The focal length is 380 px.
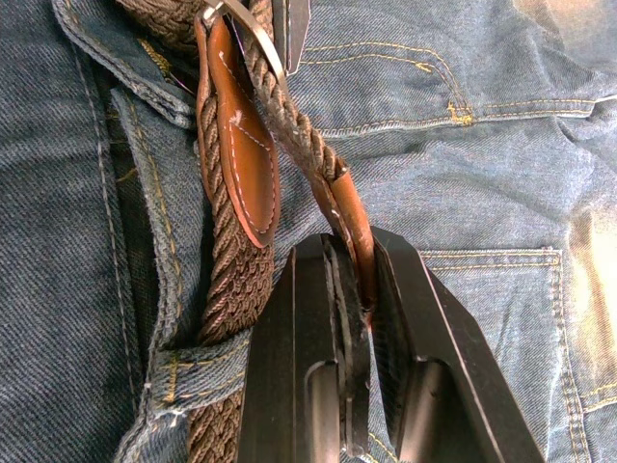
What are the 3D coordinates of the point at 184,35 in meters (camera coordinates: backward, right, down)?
(-0.119, -0.039, -0.060)

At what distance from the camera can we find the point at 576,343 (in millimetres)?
234

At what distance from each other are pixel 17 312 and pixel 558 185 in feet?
0.925

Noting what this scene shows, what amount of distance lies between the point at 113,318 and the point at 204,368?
42 mm

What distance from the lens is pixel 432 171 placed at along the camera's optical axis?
0.628 ft

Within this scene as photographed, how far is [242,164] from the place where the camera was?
0.104 meters

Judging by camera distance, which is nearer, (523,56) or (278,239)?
(278,239)

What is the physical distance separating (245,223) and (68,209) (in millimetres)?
57

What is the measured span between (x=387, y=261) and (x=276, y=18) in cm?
8.4

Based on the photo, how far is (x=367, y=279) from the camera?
7.8 cm

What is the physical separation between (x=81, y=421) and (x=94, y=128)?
0.087m

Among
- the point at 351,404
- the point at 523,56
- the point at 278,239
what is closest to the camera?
the point at 351,404

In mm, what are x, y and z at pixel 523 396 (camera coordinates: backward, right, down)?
(-203, 117, 92)

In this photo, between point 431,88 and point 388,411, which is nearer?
point 388,411

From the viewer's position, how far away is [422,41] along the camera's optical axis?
0.205 meters

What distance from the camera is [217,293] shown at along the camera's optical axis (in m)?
0.100

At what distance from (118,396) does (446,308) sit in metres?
0.096

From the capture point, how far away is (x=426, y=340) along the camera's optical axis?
60 millimetres

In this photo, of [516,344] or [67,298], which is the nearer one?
[67,298]

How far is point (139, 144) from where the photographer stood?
0.111m

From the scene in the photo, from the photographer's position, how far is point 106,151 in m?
0.121

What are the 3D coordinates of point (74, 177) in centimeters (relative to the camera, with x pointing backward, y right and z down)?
(-11.6, -7.2, -1.5)

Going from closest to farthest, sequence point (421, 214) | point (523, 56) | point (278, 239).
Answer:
point (278, 239) < point (421, 214) < point (523, 56)
